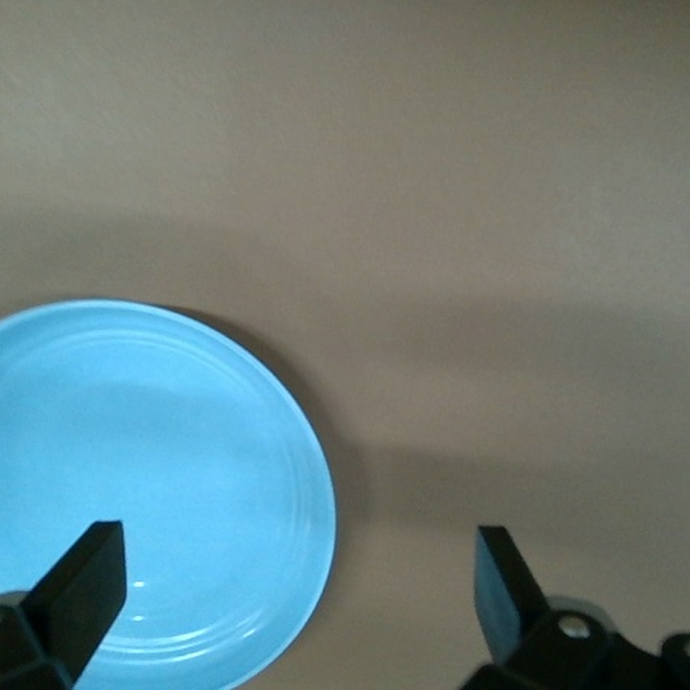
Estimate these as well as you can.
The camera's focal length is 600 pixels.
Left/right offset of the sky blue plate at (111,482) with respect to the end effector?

98 mm left.

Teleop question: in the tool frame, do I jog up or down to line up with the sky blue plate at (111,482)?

Down.

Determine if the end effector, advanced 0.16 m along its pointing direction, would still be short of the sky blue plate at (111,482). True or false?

false

